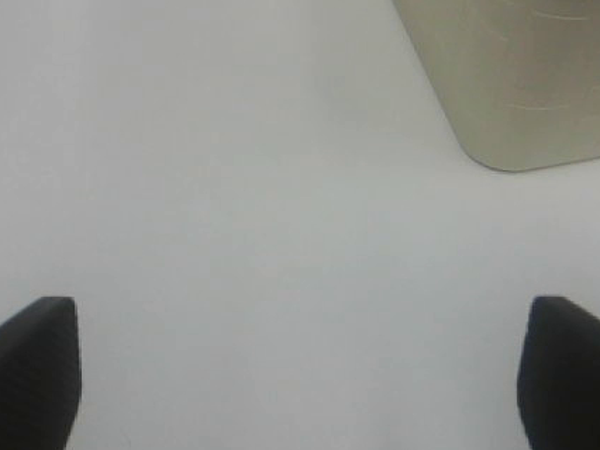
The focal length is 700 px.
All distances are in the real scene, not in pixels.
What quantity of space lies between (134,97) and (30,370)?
0.408 m

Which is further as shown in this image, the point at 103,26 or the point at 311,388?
the point at 103,26

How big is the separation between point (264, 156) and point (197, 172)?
0.144 feet

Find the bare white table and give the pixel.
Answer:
[202,104]

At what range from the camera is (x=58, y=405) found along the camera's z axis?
0.112 meters

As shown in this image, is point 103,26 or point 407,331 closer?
point 407,331

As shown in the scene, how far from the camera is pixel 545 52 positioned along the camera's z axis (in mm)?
352

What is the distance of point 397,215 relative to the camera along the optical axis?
0.430m

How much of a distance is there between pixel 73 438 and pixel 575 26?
1.042ft

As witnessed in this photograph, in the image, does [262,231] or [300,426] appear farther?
[262,231]

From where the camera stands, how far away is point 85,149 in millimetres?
461

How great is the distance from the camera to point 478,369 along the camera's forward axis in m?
0.375

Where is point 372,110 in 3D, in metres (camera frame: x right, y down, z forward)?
(0.050, -0.079, 0.478)

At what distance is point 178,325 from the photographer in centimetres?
39.2

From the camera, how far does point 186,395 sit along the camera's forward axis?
0.371 metres

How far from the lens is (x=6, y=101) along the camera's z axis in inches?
19.07

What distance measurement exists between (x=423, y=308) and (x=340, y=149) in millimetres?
122

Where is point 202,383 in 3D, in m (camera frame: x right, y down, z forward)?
(-0.051, 0.081, 0.374)
